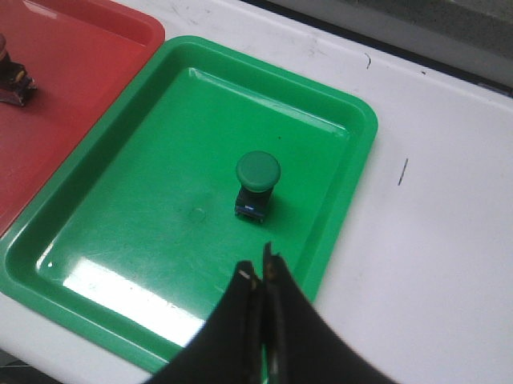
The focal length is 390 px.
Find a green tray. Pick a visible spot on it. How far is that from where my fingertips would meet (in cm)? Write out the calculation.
Where the fingertips would meet: pixel (264, 290), depth ~ 11.7 cm
Green tray: pixel (121, 232), depth ~ 37.1 cm
Ahead = object depth - fingertip depth = 37.1 - 11.7 = 25.4 cm
Right of the fingertips ~ -12.7 cm
Down from the fingertips ~ 1.5 cm
Total distance = sqrt(ahead**2 + right**2 + down**2) = sqrt(25.4**2 + (-12.7)**2 + 1.5**2) = 28.4 cm
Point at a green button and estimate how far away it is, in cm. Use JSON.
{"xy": [256, 181], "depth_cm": 32.5}
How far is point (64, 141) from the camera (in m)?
0.382
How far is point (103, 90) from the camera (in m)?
0.447
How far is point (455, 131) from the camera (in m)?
0.466
